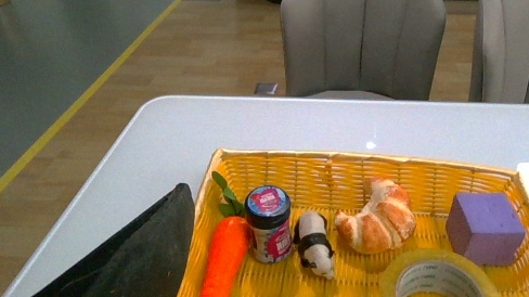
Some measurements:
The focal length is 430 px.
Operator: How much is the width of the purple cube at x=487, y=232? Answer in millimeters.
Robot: Side to side, the width of the purple cube at x=487, y=232 is about 86 millimeters.
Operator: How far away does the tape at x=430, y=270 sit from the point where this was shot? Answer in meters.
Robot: The z-distance from the camera to the tape at x=430, y=270 is 0.43 meters.
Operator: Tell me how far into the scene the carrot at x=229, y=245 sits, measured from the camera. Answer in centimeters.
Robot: The camera is separated from the carrot at x=229, y=245 by 45 centimeters.
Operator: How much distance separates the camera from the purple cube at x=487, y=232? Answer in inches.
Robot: The purple cube at x=487, y=232 is at a depth of 18 inches.
